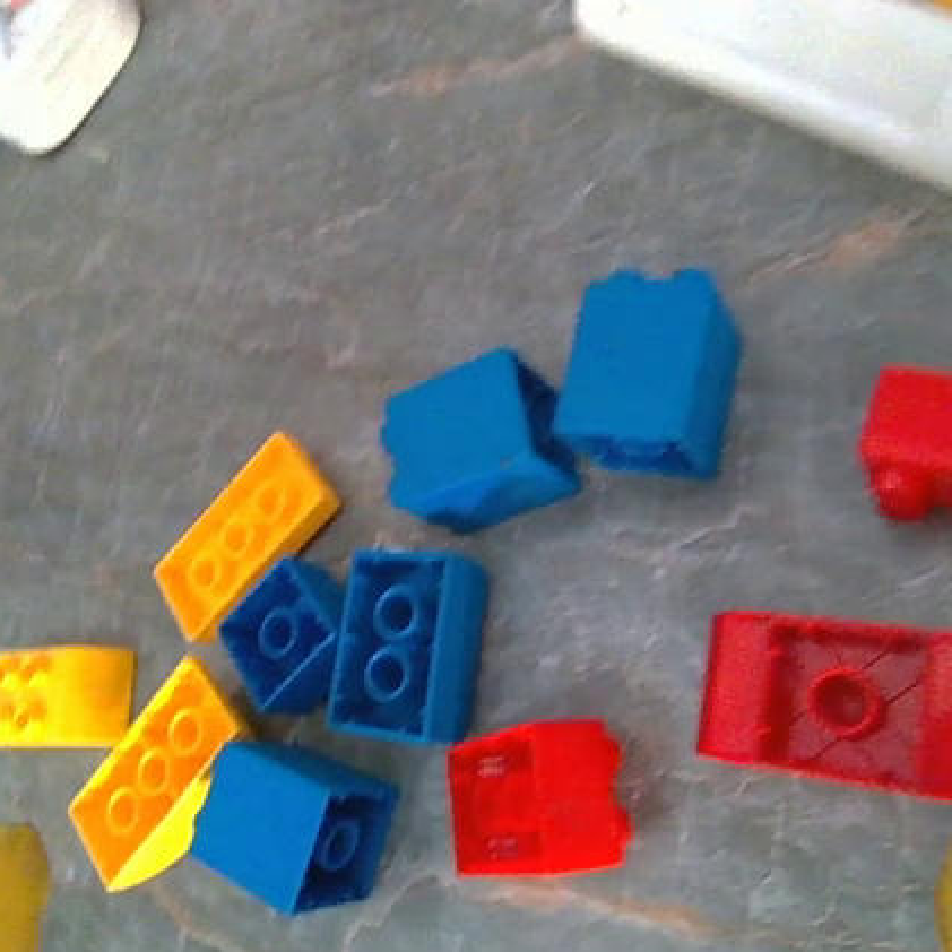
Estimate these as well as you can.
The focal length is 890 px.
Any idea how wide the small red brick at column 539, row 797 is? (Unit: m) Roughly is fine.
0.03 m
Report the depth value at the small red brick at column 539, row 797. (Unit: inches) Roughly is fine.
7 in
